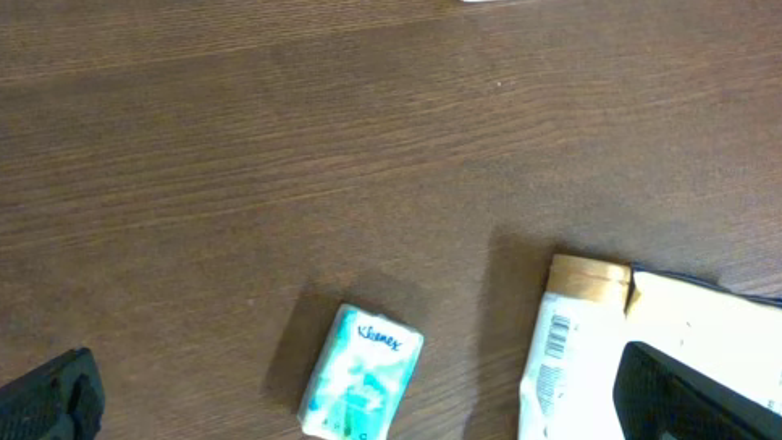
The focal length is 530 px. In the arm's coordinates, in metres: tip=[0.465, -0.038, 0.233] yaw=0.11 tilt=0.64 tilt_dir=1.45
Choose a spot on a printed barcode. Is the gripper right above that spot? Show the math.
Printed barcode: pixel (559, 322)
Going straight down, the gripper lands at: (294, 303)
Gap right in the image: about 0.168 m
Gap up in the image: about -0.010 m
Image right, in the arm's axes = (cos(yaw), sin(yaw)) = (cos(0.11), sin(0.11)) = (0.994, 0.110)
Image up, in the arm's axes = (-sin(yaw), cos(yaw)) = (-0.110, 0.994)
Move = gap right * image right + gap up * image up = 0.168 * (0.994, 0.110) + (-0.010) * (-0.110, 0.994) = (0.168, 0.009) m
Goal = tip + move = (0.465, -0.038) + (0.168, 0.009) = (0.633, -0.029) m
Distance to move = sqrt(0.168^2 + 0.009^2) = 0.168 m
Lined up (within 0.02 m)? 0.168 >= 0.02, so no
